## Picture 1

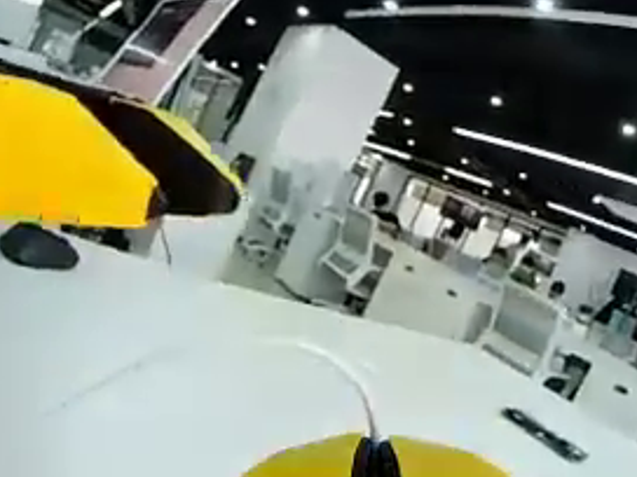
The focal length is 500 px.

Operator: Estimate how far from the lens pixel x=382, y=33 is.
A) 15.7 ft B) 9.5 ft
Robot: A) 15.7 ft
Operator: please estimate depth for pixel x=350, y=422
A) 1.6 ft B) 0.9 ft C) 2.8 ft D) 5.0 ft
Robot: A) 1.6 ft
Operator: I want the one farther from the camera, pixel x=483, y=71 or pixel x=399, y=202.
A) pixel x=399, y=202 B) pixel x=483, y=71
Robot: A) pixel x=399, y=202
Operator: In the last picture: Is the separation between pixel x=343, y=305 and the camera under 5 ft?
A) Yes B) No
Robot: B) No
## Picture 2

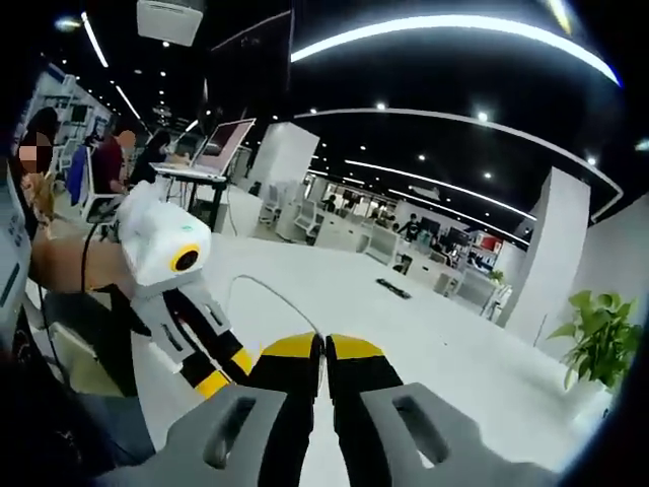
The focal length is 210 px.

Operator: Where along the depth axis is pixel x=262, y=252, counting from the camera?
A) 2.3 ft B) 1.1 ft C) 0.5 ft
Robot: A) 2.3 ft
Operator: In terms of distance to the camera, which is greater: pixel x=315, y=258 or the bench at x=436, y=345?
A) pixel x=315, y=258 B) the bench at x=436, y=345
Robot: A) pixel x=315, y=258
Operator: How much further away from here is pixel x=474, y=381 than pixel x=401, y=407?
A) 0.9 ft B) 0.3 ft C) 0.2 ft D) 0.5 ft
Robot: A) 0.9 ft
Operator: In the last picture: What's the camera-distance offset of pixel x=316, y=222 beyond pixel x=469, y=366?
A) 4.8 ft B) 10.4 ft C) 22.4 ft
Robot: B) 10.4 ft
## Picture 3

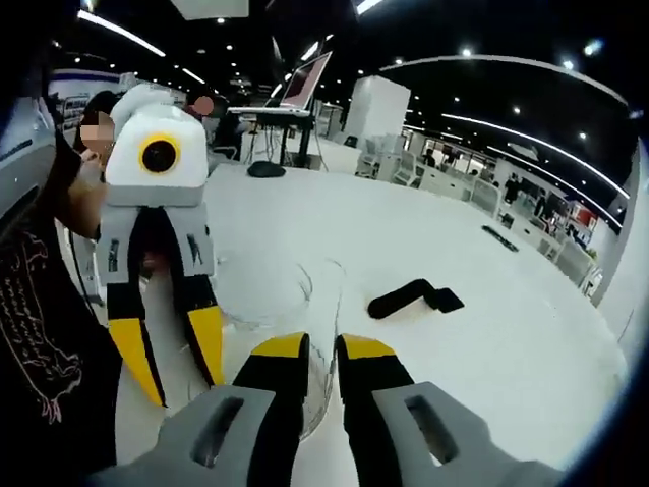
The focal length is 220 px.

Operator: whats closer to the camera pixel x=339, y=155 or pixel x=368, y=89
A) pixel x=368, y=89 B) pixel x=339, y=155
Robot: B) pixel x=339, y=155
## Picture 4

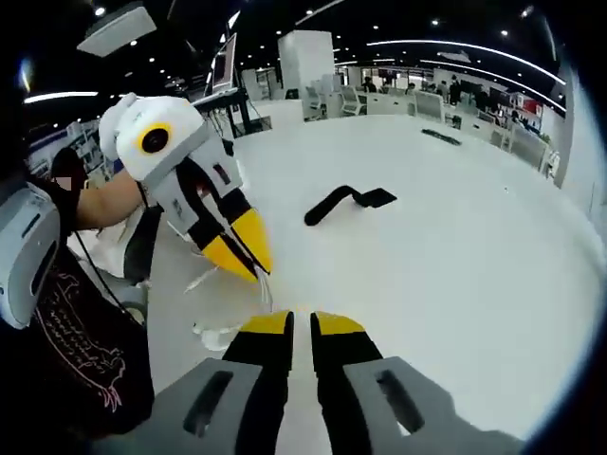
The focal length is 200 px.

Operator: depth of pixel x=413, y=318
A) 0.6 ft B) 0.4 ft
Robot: B) 0.4 ft
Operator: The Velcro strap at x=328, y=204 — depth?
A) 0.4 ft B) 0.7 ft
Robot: B) 0.7 ft
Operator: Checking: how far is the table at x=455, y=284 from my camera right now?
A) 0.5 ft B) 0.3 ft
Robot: A) 0.5 ft
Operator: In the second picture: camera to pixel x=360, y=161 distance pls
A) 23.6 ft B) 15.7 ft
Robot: B) 15.7 ft
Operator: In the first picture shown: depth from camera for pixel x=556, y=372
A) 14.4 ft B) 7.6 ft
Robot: B) 7.6 ft
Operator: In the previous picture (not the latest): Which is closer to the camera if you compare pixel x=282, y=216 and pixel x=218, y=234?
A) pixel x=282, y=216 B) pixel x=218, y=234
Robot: B) pixel x=218, y=234
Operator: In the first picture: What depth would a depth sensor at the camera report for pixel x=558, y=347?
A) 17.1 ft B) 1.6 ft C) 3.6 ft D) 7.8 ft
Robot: D) 7.8 ft
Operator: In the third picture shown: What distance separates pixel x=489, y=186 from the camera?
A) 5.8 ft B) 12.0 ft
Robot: A) 5.8 ft
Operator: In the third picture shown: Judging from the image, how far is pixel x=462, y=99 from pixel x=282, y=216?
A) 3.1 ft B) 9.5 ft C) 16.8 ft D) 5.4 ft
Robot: C) 16.8 ft
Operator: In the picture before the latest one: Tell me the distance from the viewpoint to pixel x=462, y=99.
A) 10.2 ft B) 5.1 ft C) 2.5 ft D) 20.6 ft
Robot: A) 10.2 ft
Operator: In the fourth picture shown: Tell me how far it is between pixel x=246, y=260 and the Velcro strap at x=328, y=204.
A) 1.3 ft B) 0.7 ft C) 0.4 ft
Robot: C) 0.4 ft
